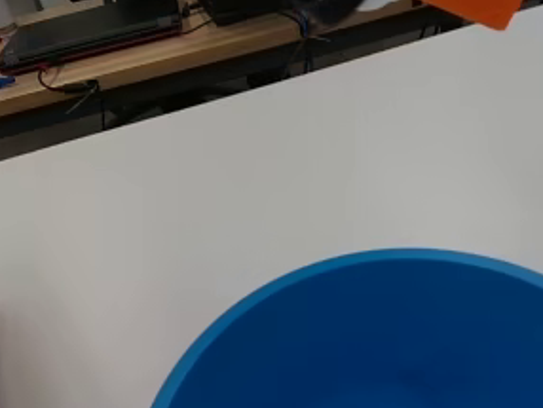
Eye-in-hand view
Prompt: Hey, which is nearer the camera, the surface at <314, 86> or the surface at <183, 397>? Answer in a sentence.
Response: Of the two, the surface at <314, 86> and the surface at <183, 397>, the one nearest the camera is the surface at <183, 397>.

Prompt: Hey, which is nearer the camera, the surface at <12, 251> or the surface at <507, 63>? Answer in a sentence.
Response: Of the two, the surface at <12, 251> and the surface at <507, 63>, the one nearest the camera is the surface at <12, 251>.

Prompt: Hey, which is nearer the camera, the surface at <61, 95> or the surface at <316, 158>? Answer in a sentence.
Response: Of the two, the surface at <61, 95> and the surface at <316, 158>, the one nearest the camera is the surface at <316, 158>.

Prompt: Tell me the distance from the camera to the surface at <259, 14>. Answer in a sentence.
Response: In this image, the depth of the surface at <259, 14> is roughly 44.2 inches.

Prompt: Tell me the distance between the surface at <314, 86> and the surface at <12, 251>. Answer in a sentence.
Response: The Euclidean distance from the surface at <314, 86> to the surface at <12, 251> measures 12.6 inches.

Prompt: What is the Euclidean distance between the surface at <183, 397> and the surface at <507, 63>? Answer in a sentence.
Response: The Euclidean distance from the surface at <183, 397> to the surface at <507, 63> measures 18.8 inches.

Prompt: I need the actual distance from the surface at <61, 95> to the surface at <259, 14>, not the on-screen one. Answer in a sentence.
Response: The Euclidean distance from the surface at <61, 95> to the surface at <259, 14> measures 15.8 inches.

